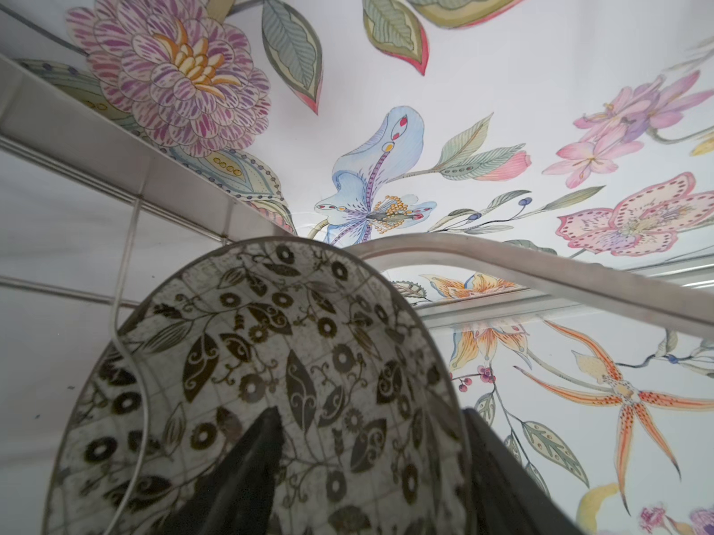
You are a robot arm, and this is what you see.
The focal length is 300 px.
Operator: Let me know the depth of the surface at column 223, row 91.
Robot: ~168 mm
Operator: Not the pixel distance, the real one: how far is the surface at column 49, row 224 from the surface at column 176, row 62?
Robot: ~92 mm
Operator: If I'm looking through this camera, how far away is the surface at column 49, row 224?
Robot: ~122 mm
Operator: What depth would a depth sensor at the camera report for the surface at column 177, row 60?
Robot: ~150 mm
